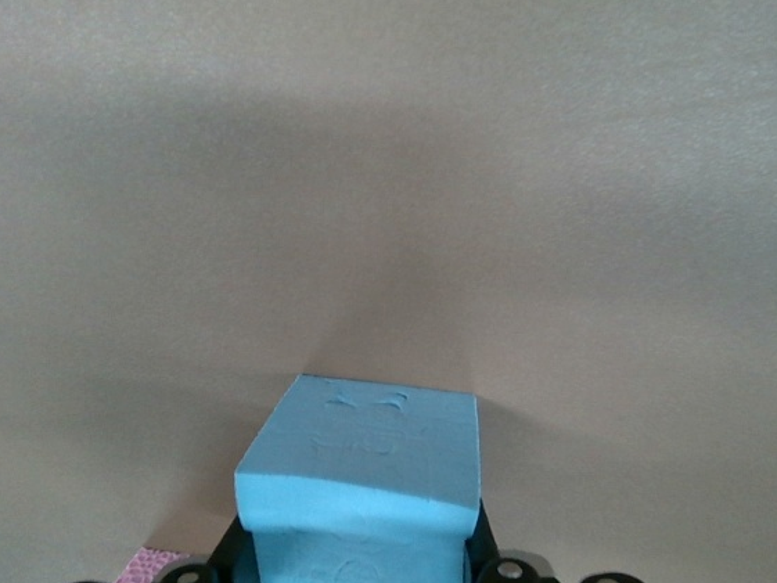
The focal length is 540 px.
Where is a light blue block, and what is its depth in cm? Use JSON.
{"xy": [359, 475], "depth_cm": 13.0}
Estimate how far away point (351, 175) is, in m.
0.157
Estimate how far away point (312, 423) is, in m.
0.150
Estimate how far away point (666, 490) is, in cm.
18.1
